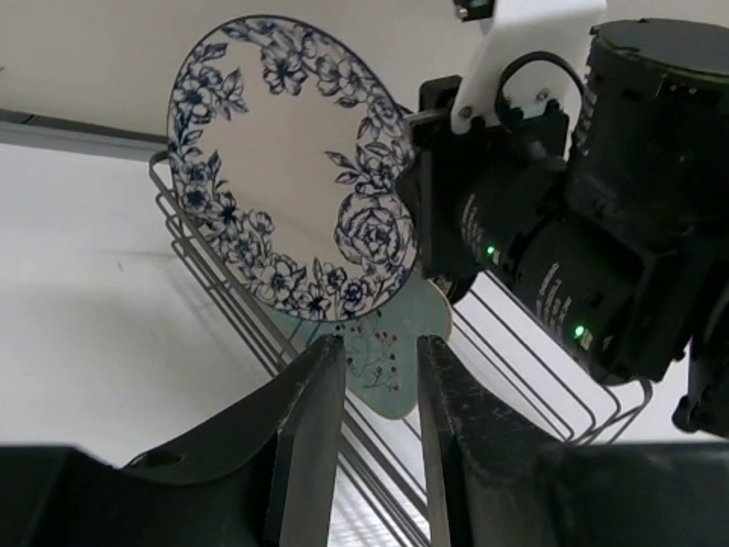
**Question:** I'd like the distance from the camera to the floral plate located at 290,188. (in m) No need to be exact.
**Answer:** 0.43 metres, roughly.

**Question:** How far does the camera sit from pixel 79,362, in m? No need to be exact.
**Answer:** Roughly 0.47 metres.

**Question:** How far does pixel 108,26 lie from the point of view of this shot, in m? No need to be exact.
**Answer:** It's 0.59 metres away.

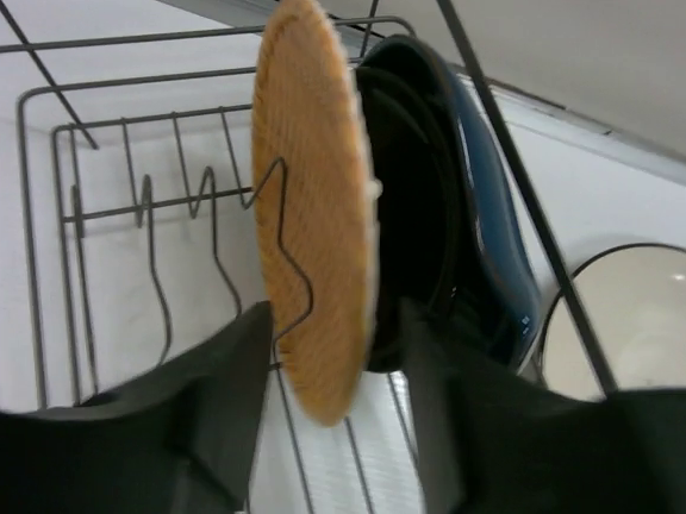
**Question:** I'd like the distance from the camera to the dark blue plate located at 496,246. (in m) No need to be exact.
**Answer:** 0.16 metres, roughly.

**Question:** How far does the camera sit from the round orange-tan woven plate located at 309,246, in m? No need to be exact.
**Answer:** Roughly 0.20 metres.

**Question:** How far does pixel 288,251 lie from the point of view of this shot, in m? No need to be exact.
**Answer:** It's 0.23 metres away.

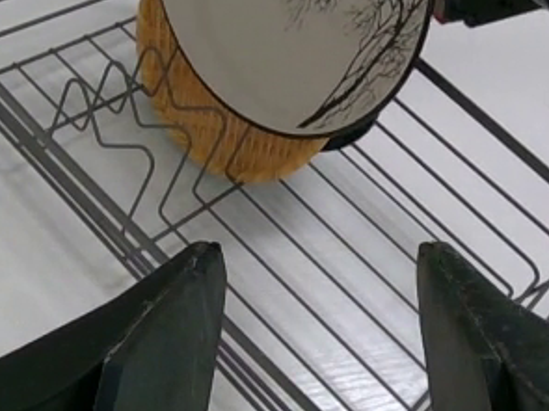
**Question:** I'd like the distance from the camera to the dish rack located at 304,276. (in m) No need to be exact.
**Answer:** 0.51 metres, roughly.

**Question:** How far does the camera sit from the orange-tan plate located at 220,136, in m? No need to be exact.
**Answer:** Roughly 0.52 metres.

**Question:** How far does pixel 393,8 lie from the point of view of this shot, in m? No need to be exact.
**Answer:** It's 0.38 metres away.

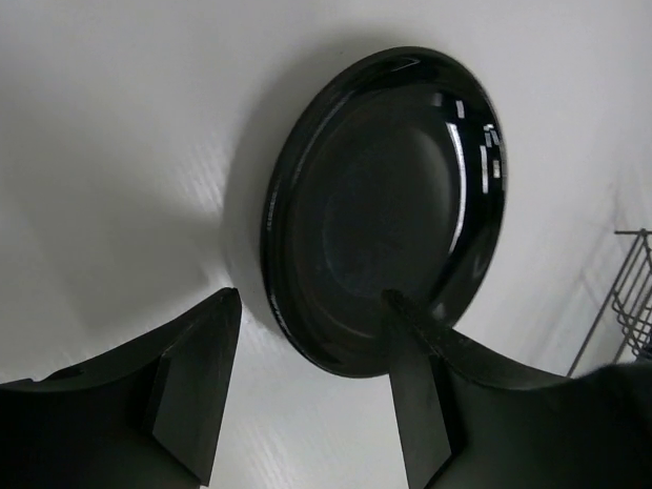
**Question:** I'd like the distance from the camera to pixel 93,126. (in m) No need to be exact.
**Answer:** 0.12 metres, roughly.

**Question:** How far does the camera sit from pixel 66,85, in m? No need to be exact.
**Answer:** Roughly 0.11 metres.

**Question:** How far does the black plate located at 385,203 lie from the point of view of this shot, in m? No need to be exact.
**Answer:** It's 0.19 metres away.

